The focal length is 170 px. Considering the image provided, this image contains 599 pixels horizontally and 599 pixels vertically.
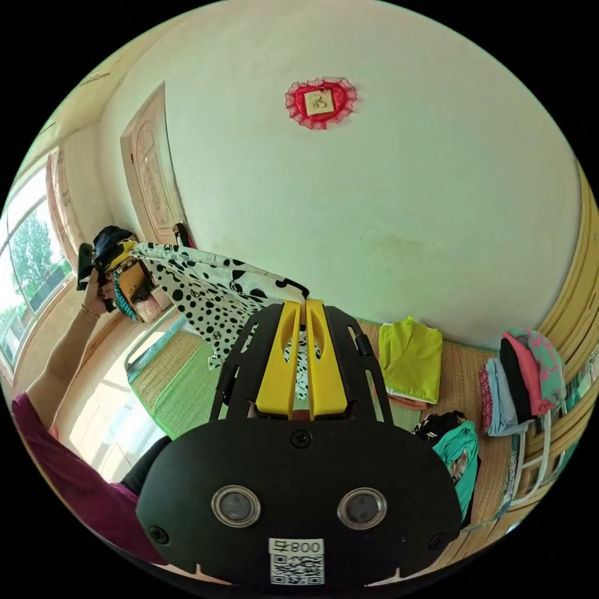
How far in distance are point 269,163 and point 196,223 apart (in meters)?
0.690

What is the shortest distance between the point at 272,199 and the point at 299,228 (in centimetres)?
18.2

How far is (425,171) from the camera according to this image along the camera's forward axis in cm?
39.6

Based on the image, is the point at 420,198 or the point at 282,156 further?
the point at 282,156

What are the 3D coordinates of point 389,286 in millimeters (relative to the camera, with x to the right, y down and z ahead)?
(411, -76, 738)

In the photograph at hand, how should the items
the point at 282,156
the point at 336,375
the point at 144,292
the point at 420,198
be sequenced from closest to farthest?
the point at 336,375, the point at 420,198, the point at 282,156, the point at 144,292

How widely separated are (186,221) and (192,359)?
37.19 inches

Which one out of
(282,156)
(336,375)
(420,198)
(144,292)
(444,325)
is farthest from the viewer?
(144,292)

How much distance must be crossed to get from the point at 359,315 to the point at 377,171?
69.2cm

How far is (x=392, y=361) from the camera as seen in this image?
1.954 ft

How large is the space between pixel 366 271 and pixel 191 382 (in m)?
0.997

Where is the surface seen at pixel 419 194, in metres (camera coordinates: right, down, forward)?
(0.421, -0.382, 0.458)

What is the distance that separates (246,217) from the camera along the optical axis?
814 millimetres

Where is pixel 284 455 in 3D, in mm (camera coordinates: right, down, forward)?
(-5, 45, 40)

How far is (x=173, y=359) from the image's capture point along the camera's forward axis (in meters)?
0.807

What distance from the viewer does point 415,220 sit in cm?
52.2

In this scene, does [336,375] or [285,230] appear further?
[285,230]

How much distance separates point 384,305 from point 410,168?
24.40 inches

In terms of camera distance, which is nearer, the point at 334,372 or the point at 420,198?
the point at 334,372

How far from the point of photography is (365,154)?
0.451 meters

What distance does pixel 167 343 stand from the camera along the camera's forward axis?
2.903 ft

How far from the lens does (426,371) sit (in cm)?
56.2

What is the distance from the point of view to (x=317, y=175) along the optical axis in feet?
1.861
